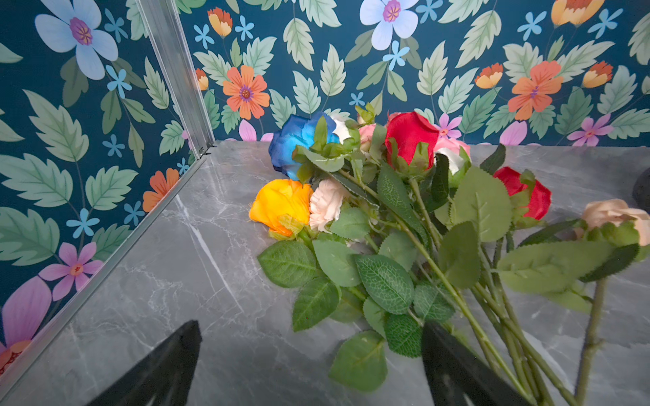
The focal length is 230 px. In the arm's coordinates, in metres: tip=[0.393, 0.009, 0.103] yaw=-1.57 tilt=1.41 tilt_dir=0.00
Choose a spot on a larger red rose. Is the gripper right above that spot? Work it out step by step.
Larger red rose: pixel (409, 129)
Spot straight below the gripper: (318, 404)
Offset right in the image ≈ 0.094 m
Offset up in the image ≈ 0.170 m
Image right, in the arm's axes = (cos(yaw), sin(yaw)) = (cos(-1.57), sin(-1.57)) = (0.001, -1.000)
Image up, in the arm's axes = (-sin(yaw), cos(yaw)) = (1.000, 0.001)
Move = offset right × image right + offset up × image up = 0.094 × (0.001, -1.000) + 0.170 × (1.000, 0.001) = (0.170, -0.094) m
New position = tip + move = (0.393, 0.009) + (0.170, -0.094) = (0.563, -0.085) m
Length of the move = √(0.170² + (-0.094)²) = 0.194 m
Lined up (within 0.02 m)? 0.194 ≥ 0.02, so no
